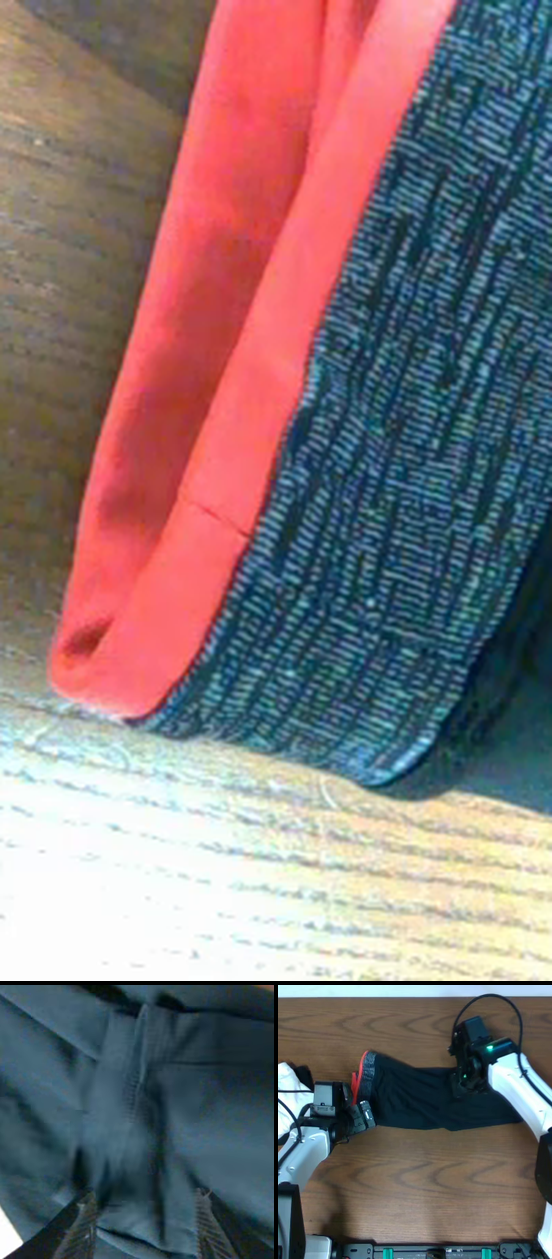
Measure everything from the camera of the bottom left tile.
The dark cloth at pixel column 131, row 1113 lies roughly 7.5 centimeters from the fingertips.
